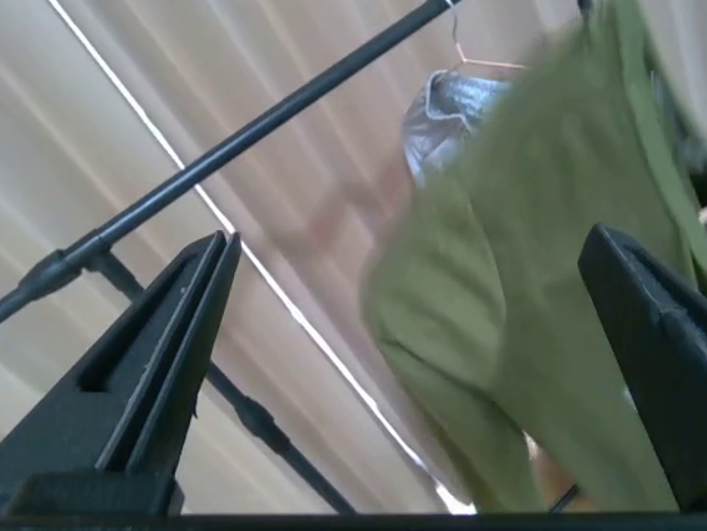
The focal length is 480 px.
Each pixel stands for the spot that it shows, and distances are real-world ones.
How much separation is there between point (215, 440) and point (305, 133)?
0.589 meters

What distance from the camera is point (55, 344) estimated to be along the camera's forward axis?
735 mm

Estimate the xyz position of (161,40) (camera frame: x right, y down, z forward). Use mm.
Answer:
(-255, -299, 645)

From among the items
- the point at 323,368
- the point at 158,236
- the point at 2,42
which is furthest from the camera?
the point at 323,368

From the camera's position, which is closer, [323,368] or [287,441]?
[287,441]

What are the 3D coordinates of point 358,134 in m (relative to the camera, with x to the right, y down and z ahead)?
(0.010, -0.221, 0.811)

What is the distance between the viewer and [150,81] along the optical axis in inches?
25.73

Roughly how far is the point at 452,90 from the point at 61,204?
54.8 centimetres

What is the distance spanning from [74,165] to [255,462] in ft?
2.112

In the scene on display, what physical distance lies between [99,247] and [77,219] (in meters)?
0.243

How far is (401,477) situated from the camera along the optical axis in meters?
1.112

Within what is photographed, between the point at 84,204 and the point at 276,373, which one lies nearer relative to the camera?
the point at 84,204

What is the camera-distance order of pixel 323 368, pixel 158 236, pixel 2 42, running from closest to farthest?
pixel 2 42 < pixel 158 236 < pixel 323 368

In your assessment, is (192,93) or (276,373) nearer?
(192,93)

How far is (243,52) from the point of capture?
0.691m

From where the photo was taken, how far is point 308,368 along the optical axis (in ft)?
2.995

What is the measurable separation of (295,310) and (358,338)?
0.508ft

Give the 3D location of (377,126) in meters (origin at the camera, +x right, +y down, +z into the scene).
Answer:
(0.043, -0.239, 0.820)

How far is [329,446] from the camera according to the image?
0.995 m

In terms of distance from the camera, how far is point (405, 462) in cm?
110.5

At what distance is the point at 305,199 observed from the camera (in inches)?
31.82

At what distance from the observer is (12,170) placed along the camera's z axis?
24.43 inches

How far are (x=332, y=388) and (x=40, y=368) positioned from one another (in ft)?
1.601
